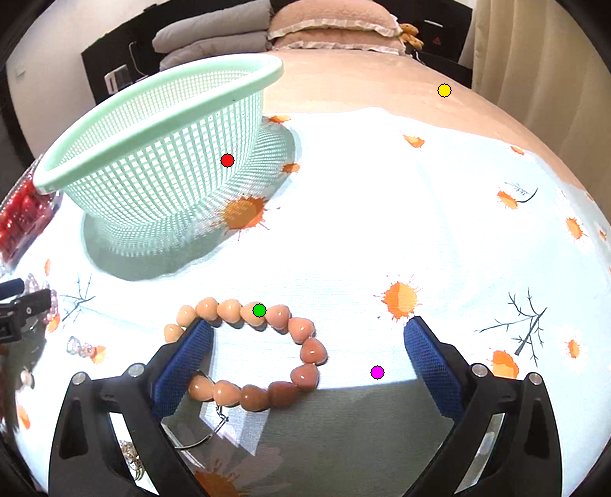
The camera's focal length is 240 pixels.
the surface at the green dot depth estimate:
10 cm.
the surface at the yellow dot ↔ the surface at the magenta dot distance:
56 cm.
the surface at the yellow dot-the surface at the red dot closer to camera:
The surface at the red dot.
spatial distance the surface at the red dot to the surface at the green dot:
9 cm.
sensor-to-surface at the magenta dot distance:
8 cm.
